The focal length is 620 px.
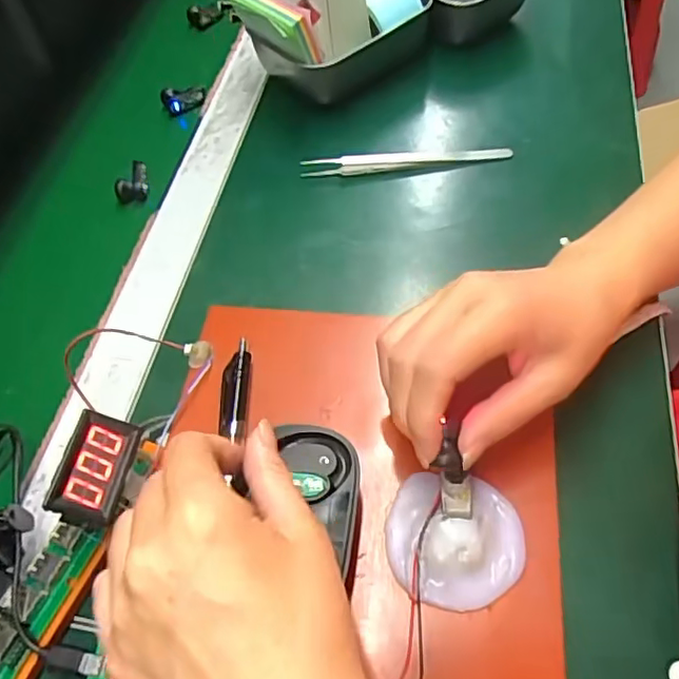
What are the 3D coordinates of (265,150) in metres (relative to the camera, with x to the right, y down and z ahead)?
(-0.057, -0.146, 0.476)

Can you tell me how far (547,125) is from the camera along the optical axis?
18.13 inches

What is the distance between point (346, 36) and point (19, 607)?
17.12 inches

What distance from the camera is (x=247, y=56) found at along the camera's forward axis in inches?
21.22

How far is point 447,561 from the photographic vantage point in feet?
0.902

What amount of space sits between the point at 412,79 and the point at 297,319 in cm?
27.0

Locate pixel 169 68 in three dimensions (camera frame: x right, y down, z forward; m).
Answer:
(-0.163, -0.259, 0.590)

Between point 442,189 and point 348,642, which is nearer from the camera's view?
point 348,642

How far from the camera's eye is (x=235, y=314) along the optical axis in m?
0.370

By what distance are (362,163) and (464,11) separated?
15.9cm

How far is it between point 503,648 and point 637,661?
5.7cm

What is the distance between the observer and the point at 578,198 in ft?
1.420

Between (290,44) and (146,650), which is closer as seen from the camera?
(146,650)

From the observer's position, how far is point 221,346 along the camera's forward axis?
359 millimetres

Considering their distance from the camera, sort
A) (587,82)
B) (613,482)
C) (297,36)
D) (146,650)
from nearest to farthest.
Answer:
(146,650), (613,482), (297,36), (587,82)

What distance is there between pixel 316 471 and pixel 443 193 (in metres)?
0.240

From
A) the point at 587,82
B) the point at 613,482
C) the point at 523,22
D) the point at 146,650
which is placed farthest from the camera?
the point at 523,22

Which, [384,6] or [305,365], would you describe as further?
[384,6]

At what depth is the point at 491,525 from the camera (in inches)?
11.23

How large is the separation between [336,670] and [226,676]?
3.5 centimetres

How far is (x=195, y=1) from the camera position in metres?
0.586

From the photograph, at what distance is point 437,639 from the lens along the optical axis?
27.9cm

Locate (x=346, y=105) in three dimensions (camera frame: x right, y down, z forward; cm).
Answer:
(0.6, -18.8, 49.8)
